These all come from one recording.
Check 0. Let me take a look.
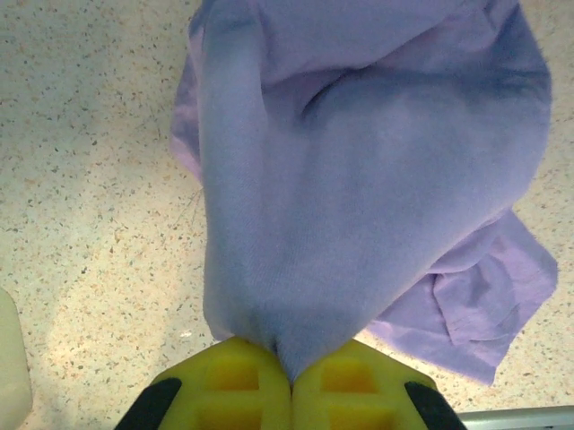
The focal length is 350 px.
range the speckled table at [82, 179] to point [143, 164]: 4.8 centimeters.
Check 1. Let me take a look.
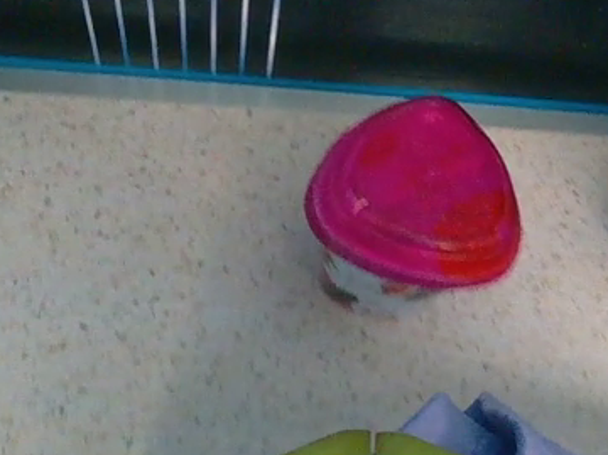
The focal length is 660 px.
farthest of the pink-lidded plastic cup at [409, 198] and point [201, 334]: Point [201, 334].
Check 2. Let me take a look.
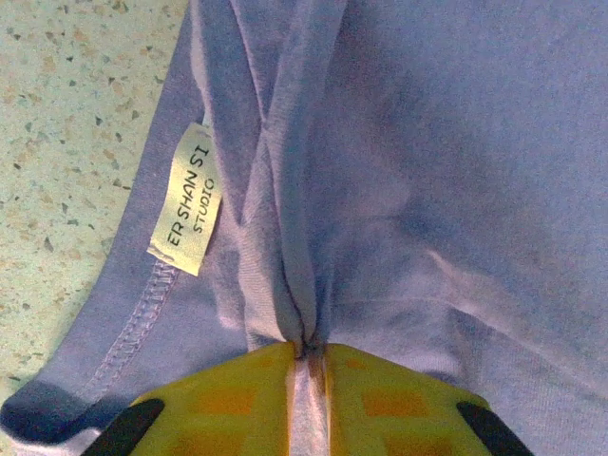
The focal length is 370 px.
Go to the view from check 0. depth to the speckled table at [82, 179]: 26.2 centimeters.
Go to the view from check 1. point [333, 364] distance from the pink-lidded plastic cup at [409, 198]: 11.8 centimeters.
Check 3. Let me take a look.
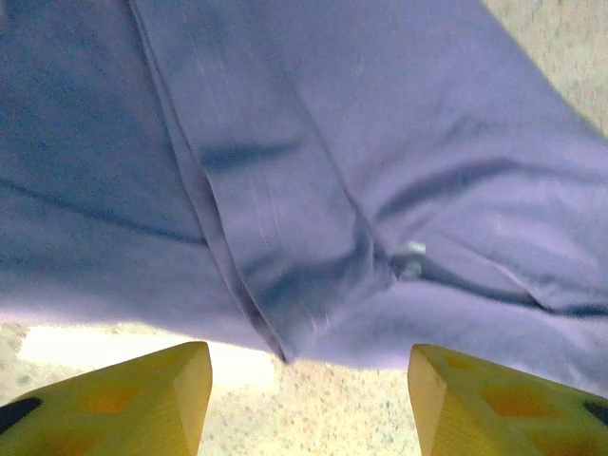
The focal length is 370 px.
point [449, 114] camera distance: 20.4 centimeters.
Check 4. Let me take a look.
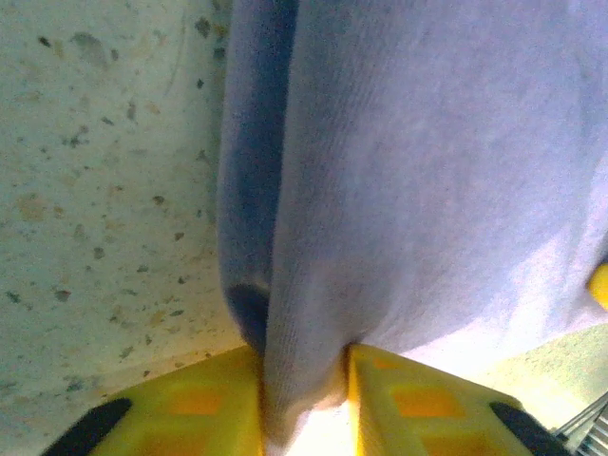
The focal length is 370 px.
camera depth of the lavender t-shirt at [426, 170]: 8.9 centimeters.
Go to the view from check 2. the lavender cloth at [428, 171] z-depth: 9.3 centimeters.
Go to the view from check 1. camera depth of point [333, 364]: 35.6 centimeters.
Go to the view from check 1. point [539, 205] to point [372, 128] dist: 17.9 centimeters.
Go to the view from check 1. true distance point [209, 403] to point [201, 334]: 3.7 centimeters.
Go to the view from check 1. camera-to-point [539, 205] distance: 41.9 centimeters.
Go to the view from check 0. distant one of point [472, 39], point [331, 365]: Point [472, 39].
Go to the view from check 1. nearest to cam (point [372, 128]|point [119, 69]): Point [372, 128].
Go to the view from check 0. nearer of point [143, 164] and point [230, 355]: Point [230, 355].
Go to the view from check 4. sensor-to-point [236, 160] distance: 6.8 centimeters.
